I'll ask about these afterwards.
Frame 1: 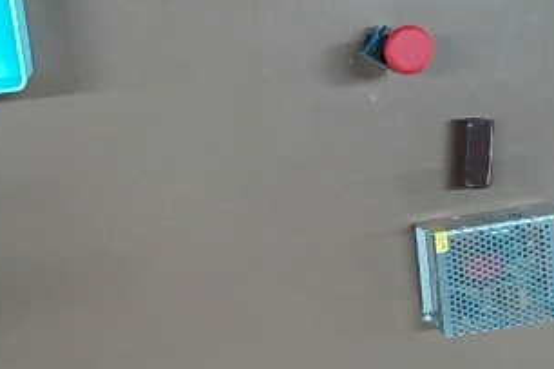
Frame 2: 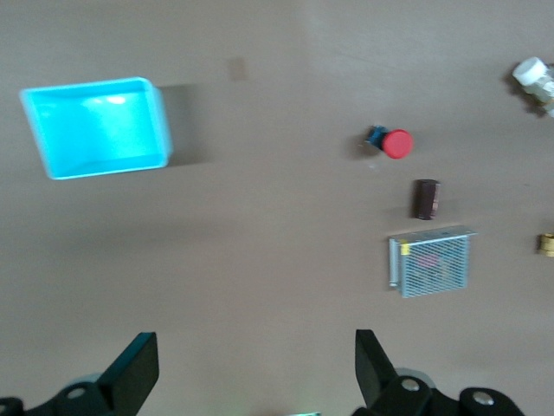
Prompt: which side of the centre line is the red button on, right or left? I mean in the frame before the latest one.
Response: right

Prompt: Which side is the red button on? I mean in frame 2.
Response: right

